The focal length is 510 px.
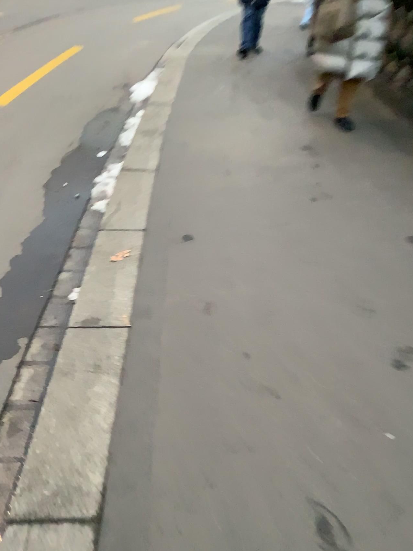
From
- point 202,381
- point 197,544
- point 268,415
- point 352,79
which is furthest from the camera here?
point 352,79

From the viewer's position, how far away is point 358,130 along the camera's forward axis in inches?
160

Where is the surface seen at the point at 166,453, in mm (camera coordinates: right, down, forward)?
(-120, 530, 1526)

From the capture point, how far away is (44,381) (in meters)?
1.91

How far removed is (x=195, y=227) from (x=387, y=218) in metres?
1.06

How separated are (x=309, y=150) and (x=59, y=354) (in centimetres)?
251

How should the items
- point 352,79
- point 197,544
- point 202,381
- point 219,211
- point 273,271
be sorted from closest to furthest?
point 197,544, point 202,381, point 273,271, point 219,211, point 352,79

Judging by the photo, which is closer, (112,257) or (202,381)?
(202,381)

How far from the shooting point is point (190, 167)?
11.2 ft

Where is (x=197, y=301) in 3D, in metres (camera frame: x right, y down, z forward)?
(-0.04, 0.11, 2.17)

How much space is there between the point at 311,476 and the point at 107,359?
2.70 ft

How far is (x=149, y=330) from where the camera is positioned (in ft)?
6.60

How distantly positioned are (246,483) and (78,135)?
138 inches

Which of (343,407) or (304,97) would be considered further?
(304,97)

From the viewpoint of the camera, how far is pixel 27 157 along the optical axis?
3810 millimetres

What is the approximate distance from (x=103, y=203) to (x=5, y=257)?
72cm

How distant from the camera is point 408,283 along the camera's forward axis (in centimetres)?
227

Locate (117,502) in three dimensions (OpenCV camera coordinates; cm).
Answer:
(-24, 62, 140)

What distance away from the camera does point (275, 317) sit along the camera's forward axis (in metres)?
2.07

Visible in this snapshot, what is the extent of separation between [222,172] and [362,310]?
5.16ft

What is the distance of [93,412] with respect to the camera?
1.66 meters

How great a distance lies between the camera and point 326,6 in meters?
3.53

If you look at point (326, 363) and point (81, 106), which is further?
point (81, 106)
